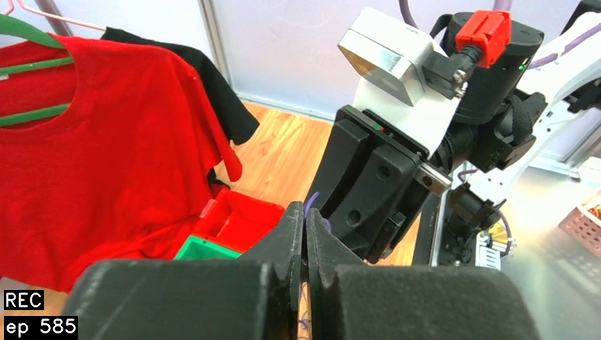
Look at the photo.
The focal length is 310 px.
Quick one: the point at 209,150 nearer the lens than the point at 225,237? yes
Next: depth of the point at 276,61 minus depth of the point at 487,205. approx. 14.8 in
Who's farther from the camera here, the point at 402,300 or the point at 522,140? the point at 522,140
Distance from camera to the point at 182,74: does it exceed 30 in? no
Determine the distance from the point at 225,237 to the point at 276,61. approx. 21.2 in
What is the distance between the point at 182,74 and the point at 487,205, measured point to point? approx. 21.7 in
